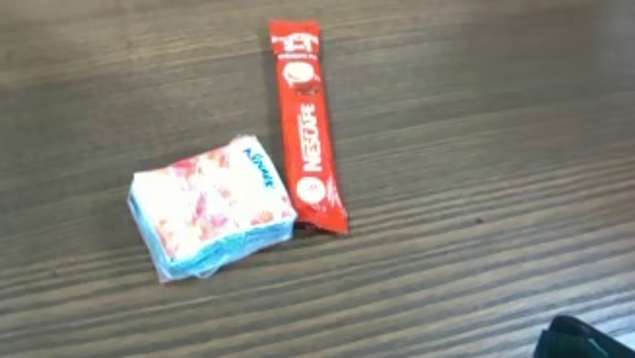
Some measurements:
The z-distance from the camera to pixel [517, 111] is 42 cm.
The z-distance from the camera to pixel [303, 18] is 43 cm.
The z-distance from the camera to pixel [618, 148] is 41 cm.
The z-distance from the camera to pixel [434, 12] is 46 cm.
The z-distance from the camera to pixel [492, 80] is 43 cm.
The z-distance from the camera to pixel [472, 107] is 41 cm.
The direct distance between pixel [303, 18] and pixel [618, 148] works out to 21 cm.
